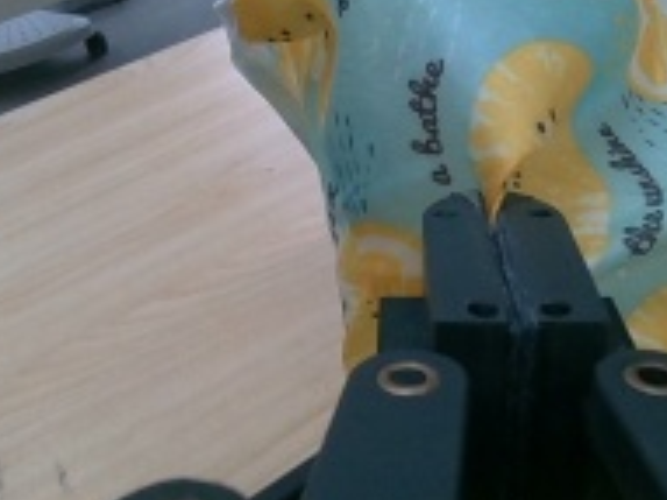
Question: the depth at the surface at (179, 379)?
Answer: ~0.317 metres.

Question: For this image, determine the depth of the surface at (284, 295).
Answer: ~0.341 metres.

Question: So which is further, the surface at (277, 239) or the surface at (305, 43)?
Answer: The surface at (277, 239).

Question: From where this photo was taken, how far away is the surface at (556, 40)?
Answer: ~0.147 metres.

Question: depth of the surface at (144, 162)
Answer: ~0.442 metres.

